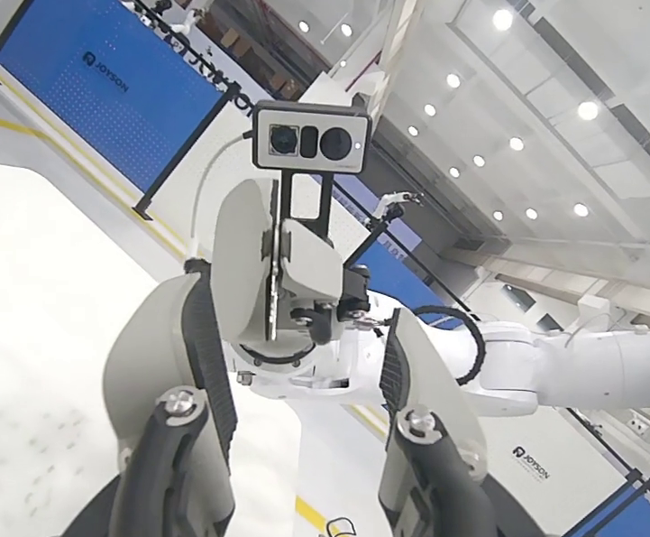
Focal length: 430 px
I need to know which of the spot at pixel (440, 39) and the spot at pixel (645, 97) is farther from the camera. Answer: the spot at pixel (440, 39)
Which is closer to the camera if you compare the spot at pixel (165, 59) and the spot at pixel (489, 227)? Answer: the spot at pixel (165, 59)
How far do you reckon the spot at pixel (440, 39) is from the spot at pixel (567, 472)? Answer: 15.5 feet
Tell me the distance from the camera to the spot at pixel (634, 253). Answer: 17.9 feet
So how far away from us is the spot at pixel (567, 472) in this picture? Answer: 12.2 feet
Say the depth of the spot at pixel (155, 62). Answer: 10.7 feet
